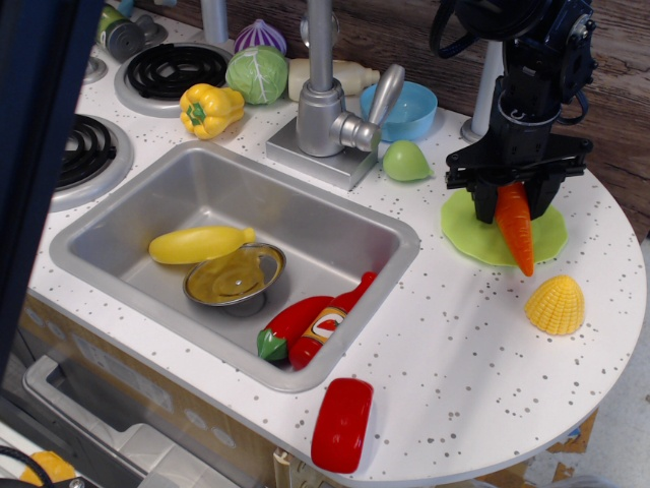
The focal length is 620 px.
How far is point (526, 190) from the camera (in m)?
0.497
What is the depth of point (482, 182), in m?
0.449
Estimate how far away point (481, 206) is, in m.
0.470
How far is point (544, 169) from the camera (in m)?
0.454
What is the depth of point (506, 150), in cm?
42.7
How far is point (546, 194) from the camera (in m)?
0.463
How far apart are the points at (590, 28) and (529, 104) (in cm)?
5.9
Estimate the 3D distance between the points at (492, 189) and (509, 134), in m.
0.051
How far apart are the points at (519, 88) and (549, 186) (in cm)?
9.6
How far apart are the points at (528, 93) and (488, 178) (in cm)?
7.9
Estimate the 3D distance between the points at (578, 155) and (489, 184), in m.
0.067
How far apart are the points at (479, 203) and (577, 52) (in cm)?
14.2
